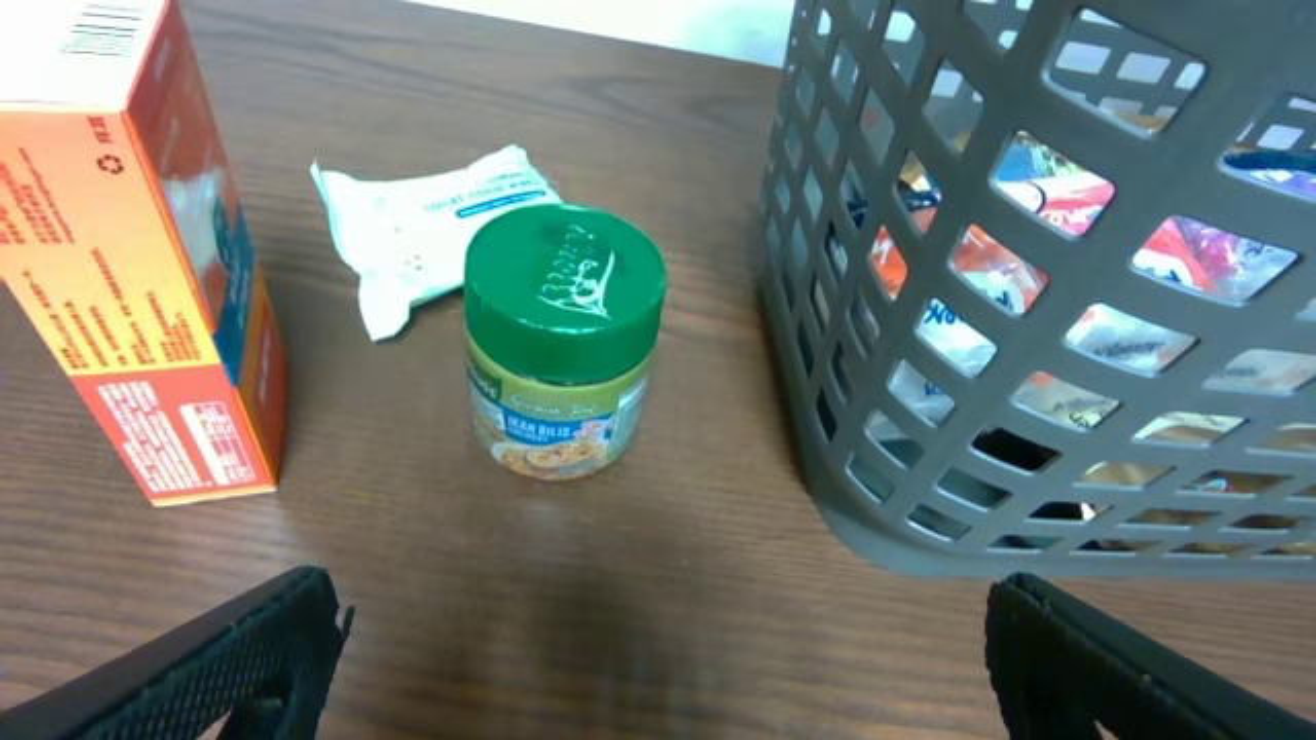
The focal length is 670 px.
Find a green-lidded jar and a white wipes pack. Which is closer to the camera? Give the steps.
Green-lidded jar: pixel (564, 266), depth ≈ 21.5 cm
White wipes pack: pixel (404, 223), depth ≈ 28.9 cm
Comparison: 21.5 < 28.9
Answer: green-lidded jar
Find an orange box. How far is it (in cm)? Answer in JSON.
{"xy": [130, 270], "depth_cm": 16.0}
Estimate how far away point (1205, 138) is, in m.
0.114
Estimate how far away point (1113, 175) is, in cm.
12.6
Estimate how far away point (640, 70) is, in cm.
51.8
